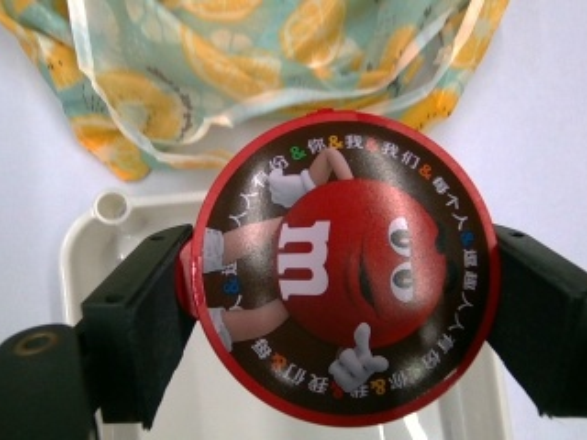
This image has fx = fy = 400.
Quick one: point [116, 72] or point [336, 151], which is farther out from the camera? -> Point [116, 72].
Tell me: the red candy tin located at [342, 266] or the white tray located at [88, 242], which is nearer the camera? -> The red candy tin.
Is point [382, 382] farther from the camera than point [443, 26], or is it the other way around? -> Point [443, 26].
